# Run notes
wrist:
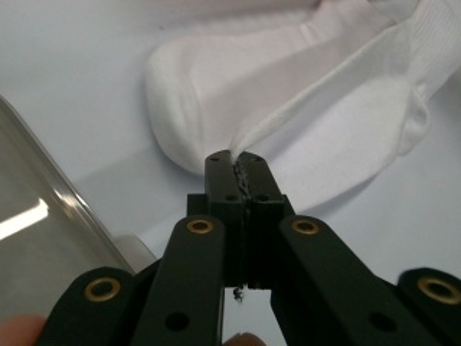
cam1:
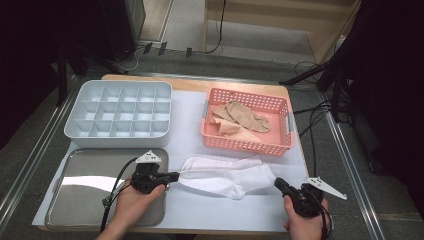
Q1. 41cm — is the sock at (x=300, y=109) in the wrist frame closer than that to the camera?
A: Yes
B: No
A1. A

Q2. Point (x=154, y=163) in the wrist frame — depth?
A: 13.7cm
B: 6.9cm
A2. A

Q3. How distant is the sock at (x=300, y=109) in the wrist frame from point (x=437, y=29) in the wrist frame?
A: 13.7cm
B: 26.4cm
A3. A

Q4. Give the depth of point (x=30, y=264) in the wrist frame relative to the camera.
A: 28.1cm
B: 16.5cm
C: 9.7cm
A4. C

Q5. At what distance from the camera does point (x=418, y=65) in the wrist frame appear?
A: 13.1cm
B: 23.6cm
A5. B

